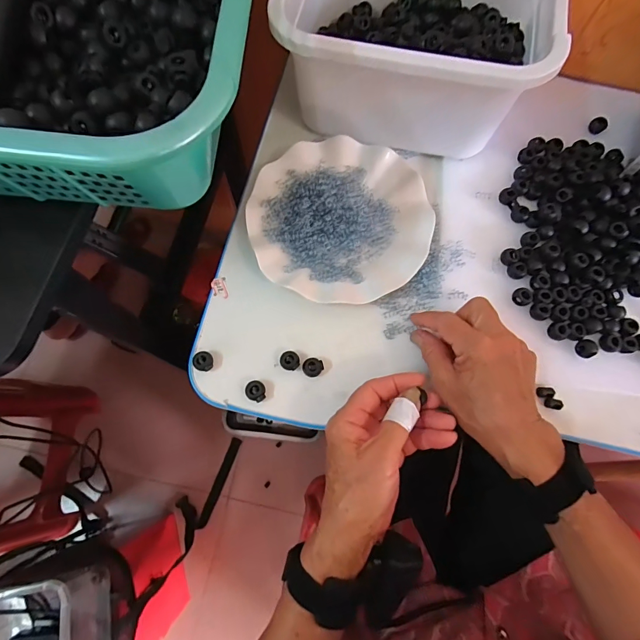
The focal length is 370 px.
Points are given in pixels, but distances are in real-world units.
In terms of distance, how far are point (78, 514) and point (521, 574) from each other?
94.7 centimetres

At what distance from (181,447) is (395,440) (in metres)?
0.791

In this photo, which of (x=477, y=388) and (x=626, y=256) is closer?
(x=477, y=388)

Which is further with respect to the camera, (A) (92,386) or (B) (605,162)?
(A) (92,386)

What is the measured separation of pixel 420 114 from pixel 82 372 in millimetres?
1072

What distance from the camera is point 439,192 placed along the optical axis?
1.349ft

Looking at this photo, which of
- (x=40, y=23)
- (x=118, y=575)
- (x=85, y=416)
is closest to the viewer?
(x=40, y=23)

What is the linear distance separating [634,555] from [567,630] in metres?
0.181

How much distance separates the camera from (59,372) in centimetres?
100.1

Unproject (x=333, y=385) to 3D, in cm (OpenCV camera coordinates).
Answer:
(1.2, 6.2, 34.6)

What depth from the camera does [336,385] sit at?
0.347m

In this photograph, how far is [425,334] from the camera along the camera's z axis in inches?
13.68

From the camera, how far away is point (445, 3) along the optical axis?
38.2 centimetres

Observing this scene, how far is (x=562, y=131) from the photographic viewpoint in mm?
425

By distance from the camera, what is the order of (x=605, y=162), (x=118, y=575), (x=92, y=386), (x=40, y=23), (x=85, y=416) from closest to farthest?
(x=40, y=23) < (x=605, y=162) < (x=118, y=575) < (x=85, y=416) < (x=92, y=386)

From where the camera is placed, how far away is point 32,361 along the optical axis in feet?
3.183

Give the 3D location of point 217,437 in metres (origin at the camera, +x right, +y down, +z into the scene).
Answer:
(-0.259, 0.298, 0.933)

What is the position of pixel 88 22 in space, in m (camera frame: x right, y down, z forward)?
(-0.162, -0.209, 0.259)

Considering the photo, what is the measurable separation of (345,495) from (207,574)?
80.3 cm

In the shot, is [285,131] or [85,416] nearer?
[285,131]

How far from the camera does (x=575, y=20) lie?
41.3 centimetres

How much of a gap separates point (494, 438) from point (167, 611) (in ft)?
2.665

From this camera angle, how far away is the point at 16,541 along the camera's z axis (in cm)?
78.9
